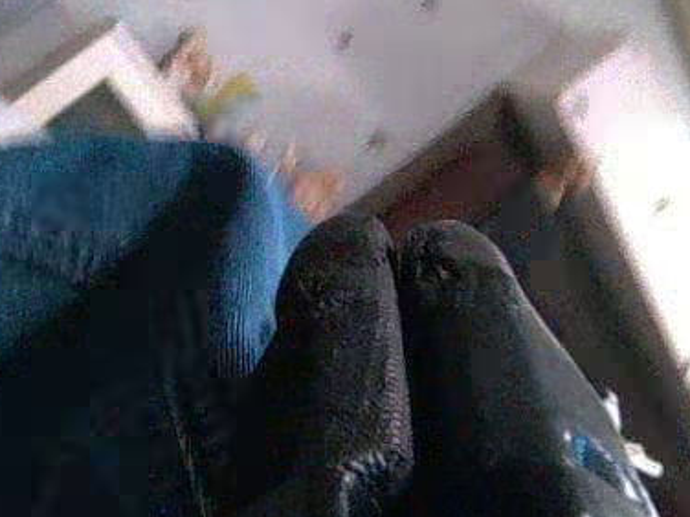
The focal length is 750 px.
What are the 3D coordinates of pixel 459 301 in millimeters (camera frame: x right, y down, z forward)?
(11, 4, 69)

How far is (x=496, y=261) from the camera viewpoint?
3.26 inches

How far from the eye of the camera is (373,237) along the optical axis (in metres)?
0.083

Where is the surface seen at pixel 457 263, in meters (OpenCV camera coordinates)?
(0.011, 0.000, 0.074)

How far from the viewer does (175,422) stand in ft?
0.317

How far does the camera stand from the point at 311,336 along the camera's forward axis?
0.068 m

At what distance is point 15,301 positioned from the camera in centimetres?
11.7

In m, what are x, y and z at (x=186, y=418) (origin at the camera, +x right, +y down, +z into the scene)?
(-0.020, 0.020, 0.096)

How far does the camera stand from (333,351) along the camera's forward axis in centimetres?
6.6

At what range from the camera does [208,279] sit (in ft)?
0.347

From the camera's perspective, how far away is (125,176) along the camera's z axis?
12.8 cm

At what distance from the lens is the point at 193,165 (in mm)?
132
